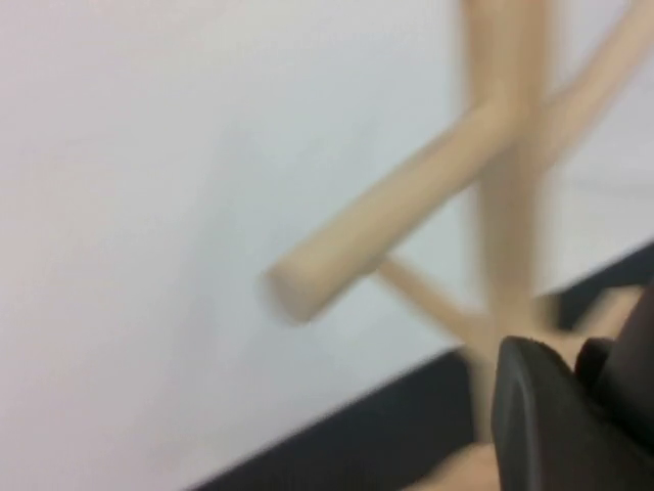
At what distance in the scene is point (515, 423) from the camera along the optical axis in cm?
10.2

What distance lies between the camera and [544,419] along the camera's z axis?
0.08 meters

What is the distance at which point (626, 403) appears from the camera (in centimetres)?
9.1

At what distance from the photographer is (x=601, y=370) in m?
0.10

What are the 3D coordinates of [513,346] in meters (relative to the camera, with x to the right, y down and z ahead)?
(0.032, 0.017, 0.109)

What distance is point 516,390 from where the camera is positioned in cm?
10.1

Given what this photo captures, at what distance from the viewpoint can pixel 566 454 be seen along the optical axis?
2.87 inches

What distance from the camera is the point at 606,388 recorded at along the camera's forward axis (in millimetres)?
96

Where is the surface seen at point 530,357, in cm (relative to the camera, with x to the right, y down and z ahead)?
(3.3, 1.8, 10.4)

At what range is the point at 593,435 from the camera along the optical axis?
0.08 meters

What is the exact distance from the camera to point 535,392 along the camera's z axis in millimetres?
91

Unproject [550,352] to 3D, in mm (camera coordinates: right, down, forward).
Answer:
(38, 17, 107)
